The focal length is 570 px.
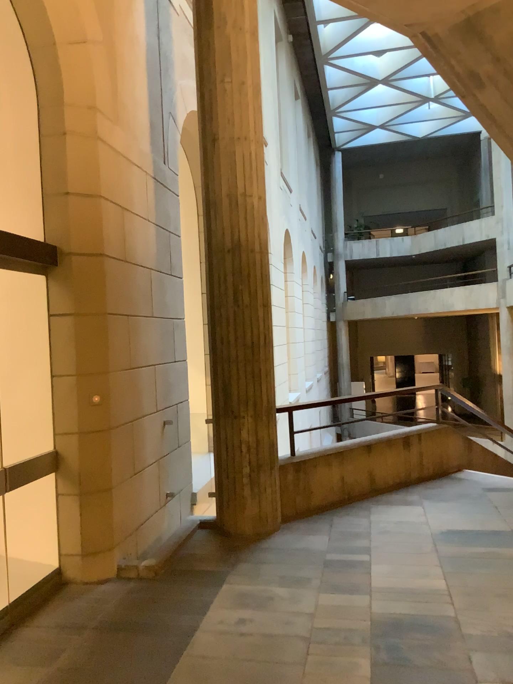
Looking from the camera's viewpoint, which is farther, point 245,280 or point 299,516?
point 299,516

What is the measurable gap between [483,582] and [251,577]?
4.65 ft

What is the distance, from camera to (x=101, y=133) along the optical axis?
380 cm

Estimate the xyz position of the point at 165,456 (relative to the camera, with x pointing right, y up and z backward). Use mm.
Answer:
(-734, -1001, -4645)

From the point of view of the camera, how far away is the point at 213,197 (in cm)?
438

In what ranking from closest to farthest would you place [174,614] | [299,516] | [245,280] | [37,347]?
[174,614], [37,347], [245,280], [299,516]

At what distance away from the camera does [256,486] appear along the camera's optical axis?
14.4ft

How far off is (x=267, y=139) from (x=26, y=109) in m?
1.84

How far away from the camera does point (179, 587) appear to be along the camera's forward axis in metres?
3.49

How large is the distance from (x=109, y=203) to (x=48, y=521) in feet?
7.10

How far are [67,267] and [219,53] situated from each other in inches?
82.7

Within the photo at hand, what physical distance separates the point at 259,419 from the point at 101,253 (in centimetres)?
172

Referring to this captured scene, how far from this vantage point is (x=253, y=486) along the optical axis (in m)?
4.39

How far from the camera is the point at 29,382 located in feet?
12.7

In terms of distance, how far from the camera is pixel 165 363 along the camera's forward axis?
15.4 feet

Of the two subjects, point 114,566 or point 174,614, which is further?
point 114,566

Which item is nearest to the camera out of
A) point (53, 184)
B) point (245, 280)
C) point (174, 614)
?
point (174, 614)

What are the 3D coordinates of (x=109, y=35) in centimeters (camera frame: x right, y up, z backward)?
(-100, 206, -391)

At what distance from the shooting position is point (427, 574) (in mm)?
3551

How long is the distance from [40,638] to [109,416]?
133 cm

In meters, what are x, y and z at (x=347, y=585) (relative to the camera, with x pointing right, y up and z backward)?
(0.56, -1.52, -3.44)

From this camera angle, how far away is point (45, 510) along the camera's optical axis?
373cm

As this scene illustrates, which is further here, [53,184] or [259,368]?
[259,368]
